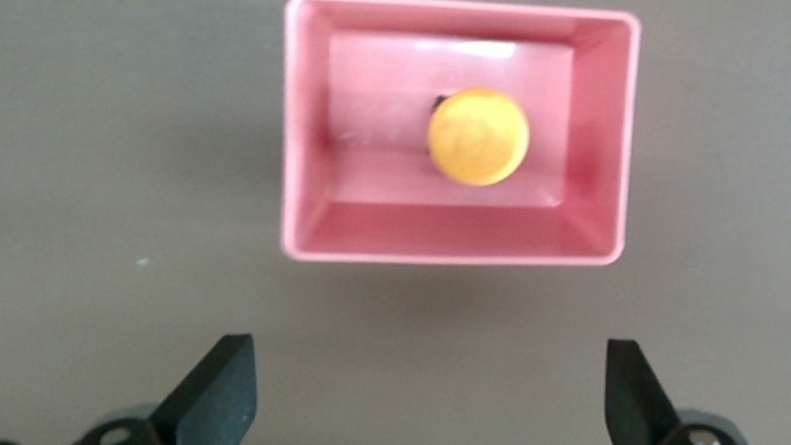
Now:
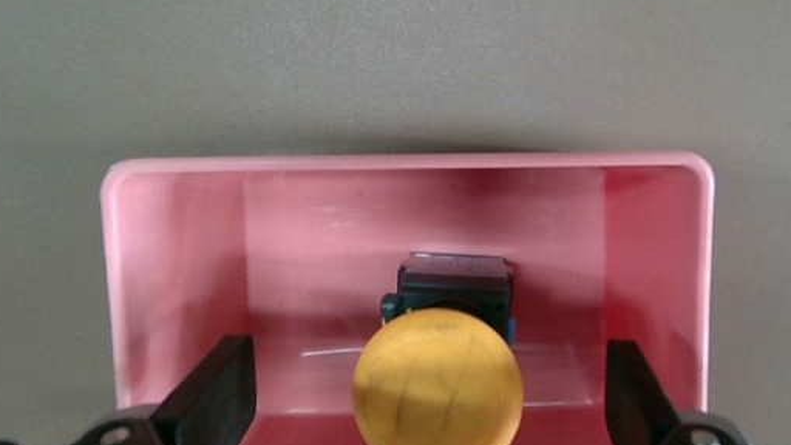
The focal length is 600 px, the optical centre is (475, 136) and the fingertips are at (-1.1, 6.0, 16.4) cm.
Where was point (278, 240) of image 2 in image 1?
[354, 79]
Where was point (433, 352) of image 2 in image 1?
[479, 108]
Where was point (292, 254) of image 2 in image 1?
[362, 90]
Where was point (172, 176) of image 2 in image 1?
[320, 7]
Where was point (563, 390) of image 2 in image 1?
[537, 196]
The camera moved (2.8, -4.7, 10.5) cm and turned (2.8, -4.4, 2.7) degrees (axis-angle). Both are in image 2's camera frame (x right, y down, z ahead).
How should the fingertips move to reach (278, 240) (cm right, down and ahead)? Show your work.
Match in image 1: (354, 79)
Lens distortion: small
Without the rotation = (354, 79) rotated by (-2.8, 4.4, -2.7) degrees = (400, 114)
Disparity in y = 114 − 240 = -126 px
Pixels from centre = 114 − 136 = -22 px
Depth = (focal length × move down − pixels from centre × move ahead) ÷ disparity = (600 × (-4.7) − (-22) × 10.5) ÷ (-126) = (-2820 − (-231)) ÷ (-126) = -2589 ÷ (-126) = 20.5 cm
Right of the camera = (x − centre x) × depth ÷ focal length = (278 − 475) × 20.5 ÷ 600 = -6.7 cm
Down from the camera = (y − centre y) × depth ÷ focal length = (240 − 136) × 20.5 ÷ 600 = 3.6 cm
From the fingertips = (right, down, depth) − fingertips = (-6.7, 3.6, 20.5) − (-1.1, 6.0, 16.4) = (-5.6, -2.4, 4.1) cm
Between the fingers? no
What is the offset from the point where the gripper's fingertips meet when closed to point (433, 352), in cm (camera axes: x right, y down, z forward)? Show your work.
Match in image 1: (479, 108)
Lens distortion: small
Without the rotation = (479, 108) rotated by (-2.8, 4.4, -2.7) degrees = (525, 136)
Disparity in y = 136 − 352 = -216 px
Pixels from centre = 136 − 136 = 0 px
Depth = (focal length × move down − pixels from centre × move ahead) ÷ disparity = (600 × (-4.7) − 0 × 10.5) ÷ (-216) = (-2820 − 0) ÷ (-216) = -2820 ÷ (-216) = 13.1 cm
Right of the camera = (x − centre x) × depth ÷ focal length = (433 − 475) × 13.1 ÷ 600 = -0.9 cm
Down from the camera = (y − centre y) × depth ÷ focal length = (352 − 136) × 13.1 ÷ 600 = 4.7 cm
From the fingertips = (right, down, depth) − fingertips = (-0.9, 4.7, 13.1) − (-1.1, 6.0, 16.4) = (0.2, -1.3, -3.3) cm
Between the fingers? maybe
